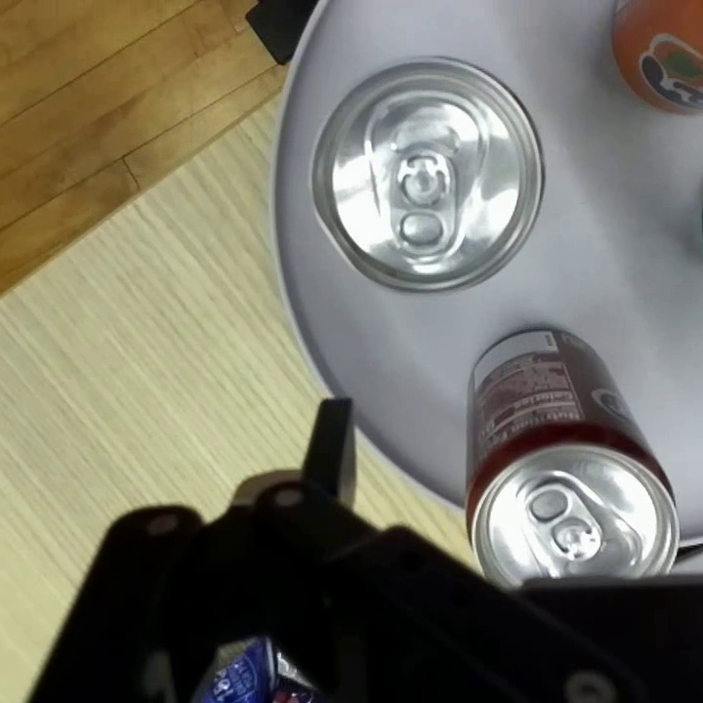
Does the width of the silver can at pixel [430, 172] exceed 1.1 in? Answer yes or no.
Yes
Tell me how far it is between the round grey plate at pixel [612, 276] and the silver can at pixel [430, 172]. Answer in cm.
13.0 cm
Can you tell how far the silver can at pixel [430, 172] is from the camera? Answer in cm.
16.5 cm
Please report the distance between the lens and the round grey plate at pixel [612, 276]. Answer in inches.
10.7 in
